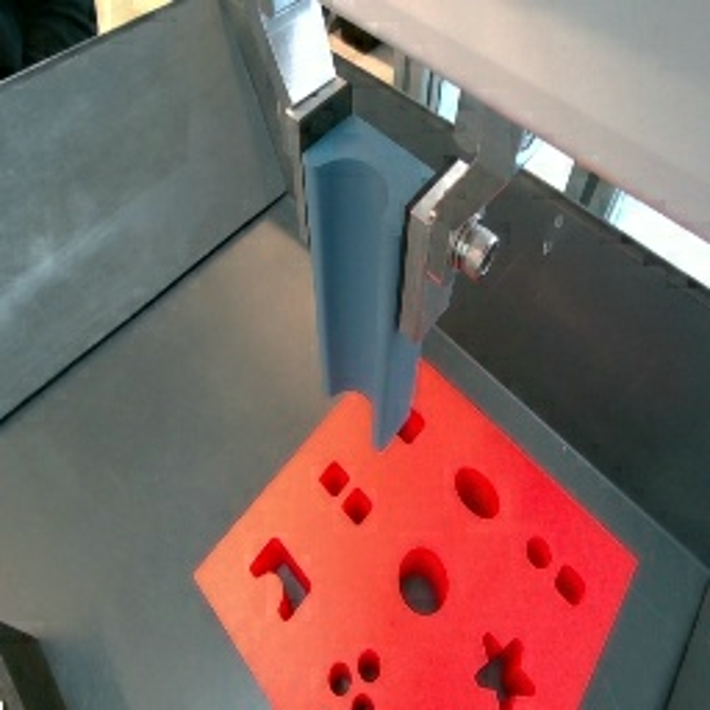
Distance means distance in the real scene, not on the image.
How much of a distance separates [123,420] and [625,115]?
0.45 m

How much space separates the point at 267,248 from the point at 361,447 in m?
0.26

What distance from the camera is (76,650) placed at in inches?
13.01

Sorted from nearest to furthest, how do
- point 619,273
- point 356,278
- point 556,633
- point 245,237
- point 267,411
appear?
point 356,278 → point 556,633 → point 619,273 → point 267,411 → point 245,237

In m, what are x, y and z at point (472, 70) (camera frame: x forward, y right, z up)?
(0.076, 0.022, 0.038)

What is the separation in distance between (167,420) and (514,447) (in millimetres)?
319

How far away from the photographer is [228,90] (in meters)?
0.53

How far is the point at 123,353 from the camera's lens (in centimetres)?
45.7

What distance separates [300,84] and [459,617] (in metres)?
0.27

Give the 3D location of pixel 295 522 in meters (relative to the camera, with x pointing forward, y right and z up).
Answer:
(0.325, -0.039, -0.095)

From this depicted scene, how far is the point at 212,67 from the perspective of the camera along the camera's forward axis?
520 mm

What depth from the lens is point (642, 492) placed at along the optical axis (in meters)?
0.37

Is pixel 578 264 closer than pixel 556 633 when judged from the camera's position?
No

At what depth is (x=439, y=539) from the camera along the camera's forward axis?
318mm

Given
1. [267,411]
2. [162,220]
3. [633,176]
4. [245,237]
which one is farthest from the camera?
[245,237]

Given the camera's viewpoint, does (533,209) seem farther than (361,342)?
Yes

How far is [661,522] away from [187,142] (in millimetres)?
565

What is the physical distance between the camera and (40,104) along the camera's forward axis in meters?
0.44

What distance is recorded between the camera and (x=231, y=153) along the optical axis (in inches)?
21.07

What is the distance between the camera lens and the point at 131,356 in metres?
0.46

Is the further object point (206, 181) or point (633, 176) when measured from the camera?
point (206, 181)

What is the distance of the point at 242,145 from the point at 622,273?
43.1cm

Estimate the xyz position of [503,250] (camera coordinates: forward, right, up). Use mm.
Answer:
(381, 138, 69)
